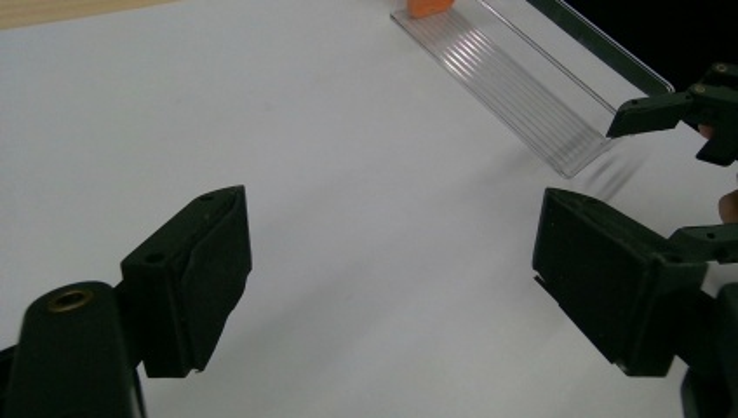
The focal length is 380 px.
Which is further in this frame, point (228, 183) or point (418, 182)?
point (418, 182)

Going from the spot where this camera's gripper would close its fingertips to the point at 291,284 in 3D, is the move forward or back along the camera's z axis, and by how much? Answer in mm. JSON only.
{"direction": "forward", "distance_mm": 118}

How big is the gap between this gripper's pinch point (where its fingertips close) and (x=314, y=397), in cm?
13.9

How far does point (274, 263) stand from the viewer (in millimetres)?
233

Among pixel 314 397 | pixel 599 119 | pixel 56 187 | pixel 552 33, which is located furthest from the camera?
pixel 552 33

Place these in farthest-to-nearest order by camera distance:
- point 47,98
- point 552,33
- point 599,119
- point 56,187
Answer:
point 552,33 → point 599,119 → point 47,98 → point 56,187

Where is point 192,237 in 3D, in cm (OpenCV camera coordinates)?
(-3.6, 0.6, 7.6)

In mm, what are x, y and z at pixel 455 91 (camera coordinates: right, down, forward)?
(84, -116, 370)

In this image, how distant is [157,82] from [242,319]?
0.19 m

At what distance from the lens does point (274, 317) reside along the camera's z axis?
21.7 centimetres

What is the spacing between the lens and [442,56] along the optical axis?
0.39m

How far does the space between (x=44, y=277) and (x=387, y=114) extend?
0.843ft

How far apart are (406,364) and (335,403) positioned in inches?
1.84

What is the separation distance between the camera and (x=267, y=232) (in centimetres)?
24.3

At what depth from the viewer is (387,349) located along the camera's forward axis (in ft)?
0.74

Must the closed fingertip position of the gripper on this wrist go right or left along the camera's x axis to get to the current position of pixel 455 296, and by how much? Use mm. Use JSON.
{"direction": "right", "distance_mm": 48}

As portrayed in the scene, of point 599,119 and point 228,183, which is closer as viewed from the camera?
point 228,183

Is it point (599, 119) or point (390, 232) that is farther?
point (599, 119)

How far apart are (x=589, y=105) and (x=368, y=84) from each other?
0.844 feet

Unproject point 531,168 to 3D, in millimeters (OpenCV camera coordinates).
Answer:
(147, -37, 342)

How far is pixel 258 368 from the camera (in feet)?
0.66

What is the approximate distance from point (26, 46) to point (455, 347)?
0.36 m

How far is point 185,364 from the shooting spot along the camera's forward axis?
74 millimetres

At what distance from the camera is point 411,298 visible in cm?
24.5

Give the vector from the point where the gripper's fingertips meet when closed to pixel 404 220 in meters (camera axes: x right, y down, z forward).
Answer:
(0.016, 0.006, 0.164)

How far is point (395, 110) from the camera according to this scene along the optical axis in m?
0.33

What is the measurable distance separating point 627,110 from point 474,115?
0.15m
